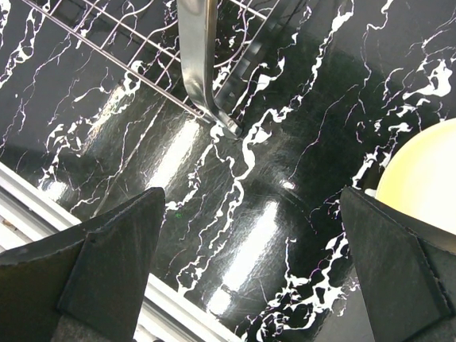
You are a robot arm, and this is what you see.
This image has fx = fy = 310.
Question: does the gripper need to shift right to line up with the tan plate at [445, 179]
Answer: yes

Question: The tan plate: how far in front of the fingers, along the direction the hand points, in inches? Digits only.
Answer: 3.9

